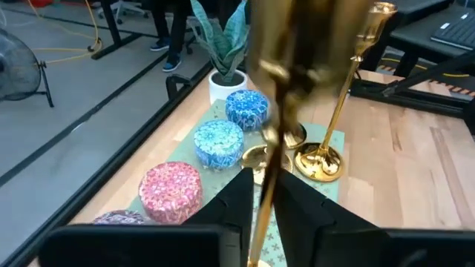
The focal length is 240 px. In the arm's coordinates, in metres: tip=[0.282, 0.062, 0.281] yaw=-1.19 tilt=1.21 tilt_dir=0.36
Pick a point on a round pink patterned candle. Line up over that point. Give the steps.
Round pink patterned candle: at (171, 189)
Spot straight below the gripper: below the picture
Error right in the picture ~ -0.073 m
Error up in the picture ~ 0.079 m
Picture right, in the arm's axes = (cos(yaw), sin(yaw)) = (cos(-1.19), sin(-1.19)) = (0.372, -0.928)
Picture up, in the arm's axes = (-sin(yaw), cos(yaw)) = (0.928, 0.372)
Move = error right * picture right + error up * picture up = -0.073 * (0.372, -0.928) + 0.079 * (0.928, 0.372) = (0.046, 0.097) m
Goal = tip + move = (0.282, 0.062) + (0.046, 0.097) = (0.328, 0.159) m
Length of the move = sqrt(0.046**2 + 0.097**2) = 0.107 m
Lined up already (within 0.02 m)? 0.107 >= 0.02, so no
